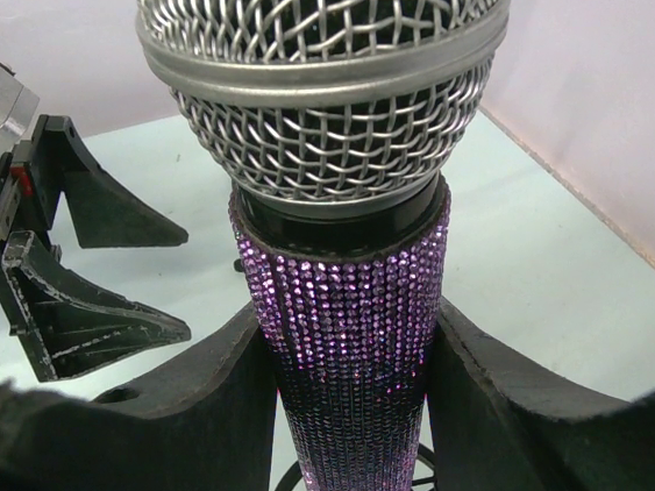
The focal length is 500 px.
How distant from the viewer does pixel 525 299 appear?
1.709 feet

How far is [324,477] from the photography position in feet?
0.46

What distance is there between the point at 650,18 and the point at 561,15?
114 mm

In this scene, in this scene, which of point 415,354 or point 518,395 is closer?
point 518,395

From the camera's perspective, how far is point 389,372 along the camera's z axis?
104 mm

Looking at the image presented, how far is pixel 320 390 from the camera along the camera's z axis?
0.11m

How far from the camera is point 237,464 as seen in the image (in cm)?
9.0

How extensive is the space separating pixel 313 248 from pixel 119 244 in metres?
0.34

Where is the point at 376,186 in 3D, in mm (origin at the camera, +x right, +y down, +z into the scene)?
(7, -8, 71)

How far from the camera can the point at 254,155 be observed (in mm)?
68

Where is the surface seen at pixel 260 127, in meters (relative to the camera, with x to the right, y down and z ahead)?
(-0.008, -0.015, 0.064)

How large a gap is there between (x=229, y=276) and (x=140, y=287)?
0.09 m

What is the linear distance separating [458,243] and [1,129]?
448 mm

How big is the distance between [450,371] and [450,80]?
6.2cm

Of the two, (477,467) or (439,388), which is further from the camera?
(439,388)

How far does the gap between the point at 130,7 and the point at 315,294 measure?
654 millimetres

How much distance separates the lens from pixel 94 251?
1.765 feet

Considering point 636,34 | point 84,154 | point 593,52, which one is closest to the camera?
point 84,154

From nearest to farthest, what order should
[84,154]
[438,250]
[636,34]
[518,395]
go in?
1. [518,395]
2. [438,250]
3. [84,154]
4. [636,34]

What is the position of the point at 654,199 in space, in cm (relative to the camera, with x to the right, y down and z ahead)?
(37.6, -5.3, 55.3)

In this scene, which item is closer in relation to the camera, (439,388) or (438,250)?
(438,250)

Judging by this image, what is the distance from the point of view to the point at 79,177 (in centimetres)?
34.5

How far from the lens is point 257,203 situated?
0.08m
